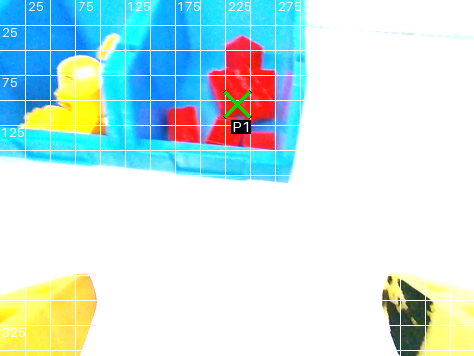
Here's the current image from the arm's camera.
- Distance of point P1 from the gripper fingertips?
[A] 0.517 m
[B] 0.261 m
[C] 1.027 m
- B
